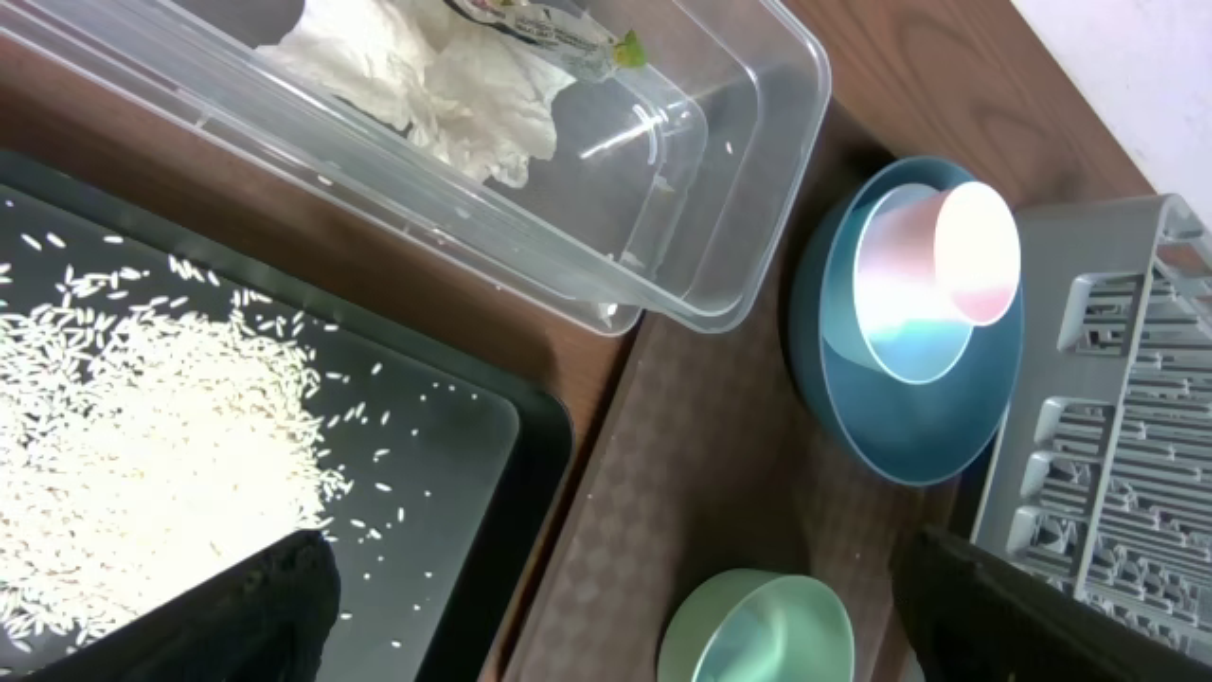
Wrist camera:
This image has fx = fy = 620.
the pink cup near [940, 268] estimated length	90 mm
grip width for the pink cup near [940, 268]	63 mm
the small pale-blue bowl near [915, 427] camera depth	413 mm
